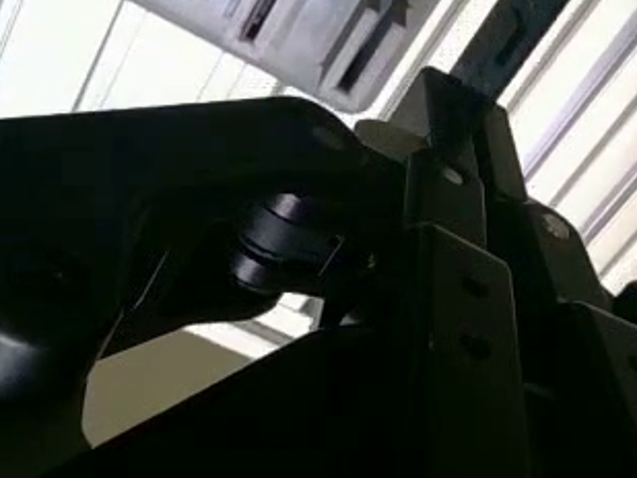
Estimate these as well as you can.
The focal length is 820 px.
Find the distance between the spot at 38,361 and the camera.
Approximately 7.0 cm.
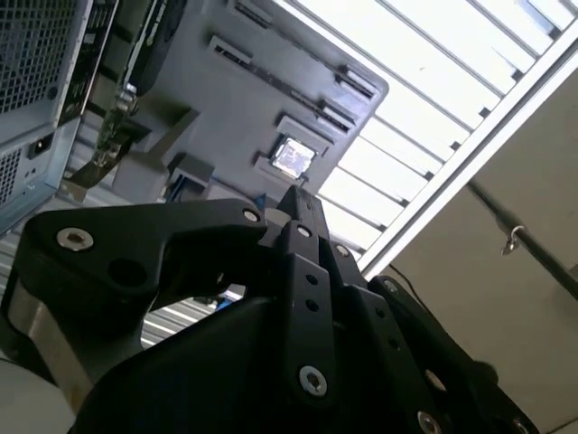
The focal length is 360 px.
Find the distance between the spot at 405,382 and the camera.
Approximately 7.1 cm.
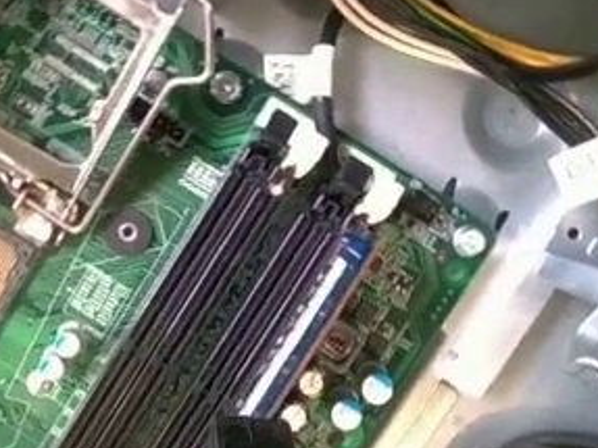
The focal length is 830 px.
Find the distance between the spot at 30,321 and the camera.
Approximately 20.2 cm.
